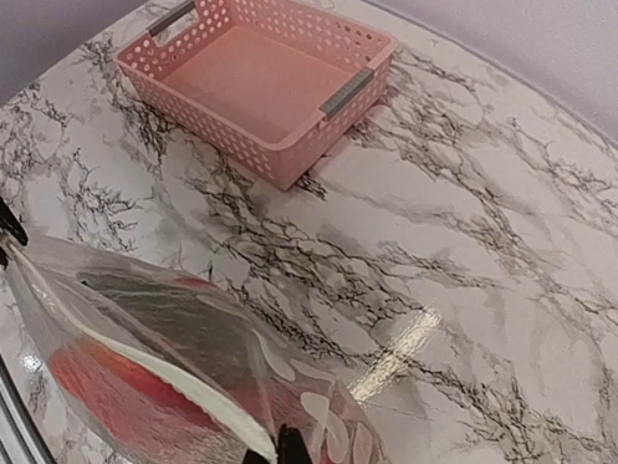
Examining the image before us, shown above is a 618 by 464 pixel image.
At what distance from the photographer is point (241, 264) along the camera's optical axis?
413 mm

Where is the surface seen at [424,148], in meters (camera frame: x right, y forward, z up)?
(0.130, 0.465, 0.092)

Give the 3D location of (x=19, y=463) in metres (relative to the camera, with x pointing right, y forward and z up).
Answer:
(-0.286, 0.319, -0.237)

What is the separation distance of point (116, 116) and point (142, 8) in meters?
0.292

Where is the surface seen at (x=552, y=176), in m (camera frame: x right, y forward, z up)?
(0.281, 0.438, 0.063)

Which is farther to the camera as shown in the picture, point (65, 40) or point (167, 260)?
point (65, 40)

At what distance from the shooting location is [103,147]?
0.506m

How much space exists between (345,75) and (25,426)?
55.3 centimetres

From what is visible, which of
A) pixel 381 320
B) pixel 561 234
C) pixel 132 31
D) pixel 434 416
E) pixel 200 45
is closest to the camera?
pixel 434 416

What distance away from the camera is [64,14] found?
25.08 inches

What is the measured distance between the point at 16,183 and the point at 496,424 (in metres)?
0.635

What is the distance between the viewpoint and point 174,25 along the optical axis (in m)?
0.526

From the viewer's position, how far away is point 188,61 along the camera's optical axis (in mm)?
565

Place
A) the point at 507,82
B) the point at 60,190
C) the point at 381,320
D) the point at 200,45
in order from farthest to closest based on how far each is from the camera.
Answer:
the point at 200,45, the point at 507,82, the point at 60,190, the point at 381,320

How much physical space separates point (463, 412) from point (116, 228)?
0.398 meters

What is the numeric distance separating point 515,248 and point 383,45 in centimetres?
26.1

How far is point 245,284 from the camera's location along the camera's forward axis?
402 mm

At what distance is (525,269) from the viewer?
389 mm

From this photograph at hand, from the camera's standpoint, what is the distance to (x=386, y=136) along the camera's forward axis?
0.477m

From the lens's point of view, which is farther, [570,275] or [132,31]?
[132,31]

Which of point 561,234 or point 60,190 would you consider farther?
point 60,190

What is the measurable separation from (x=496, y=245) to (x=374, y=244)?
0.125m

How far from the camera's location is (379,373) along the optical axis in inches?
13.95
